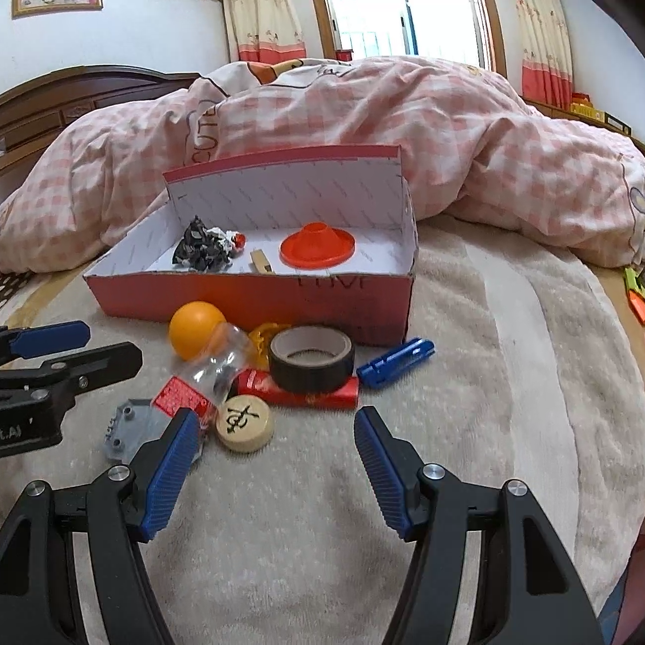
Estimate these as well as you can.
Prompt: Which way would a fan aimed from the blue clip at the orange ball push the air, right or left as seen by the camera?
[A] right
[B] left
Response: B

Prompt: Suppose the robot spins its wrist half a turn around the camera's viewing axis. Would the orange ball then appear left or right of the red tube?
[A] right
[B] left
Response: A

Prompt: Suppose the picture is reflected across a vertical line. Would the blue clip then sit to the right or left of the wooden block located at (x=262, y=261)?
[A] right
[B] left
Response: B

